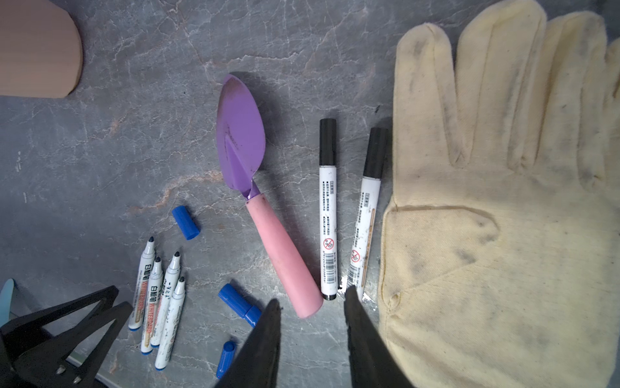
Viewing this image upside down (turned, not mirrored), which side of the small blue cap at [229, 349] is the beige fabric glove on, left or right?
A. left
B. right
A

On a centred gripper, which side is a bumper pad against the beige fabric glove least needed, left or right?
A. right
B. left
B

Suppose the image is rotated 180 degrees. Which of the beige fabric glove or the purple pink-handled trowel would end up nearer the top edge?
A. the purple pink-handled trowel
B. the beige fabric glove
B

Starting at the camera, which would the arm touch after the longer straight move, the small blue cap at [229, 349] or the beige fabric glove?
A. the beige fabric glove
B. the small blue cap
B

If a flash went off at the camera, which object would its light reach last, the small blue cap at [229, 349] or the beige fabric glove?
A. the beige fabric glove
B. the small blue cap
B

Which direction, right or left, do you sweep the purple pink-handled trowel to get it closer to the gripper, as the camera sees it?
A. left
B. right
B

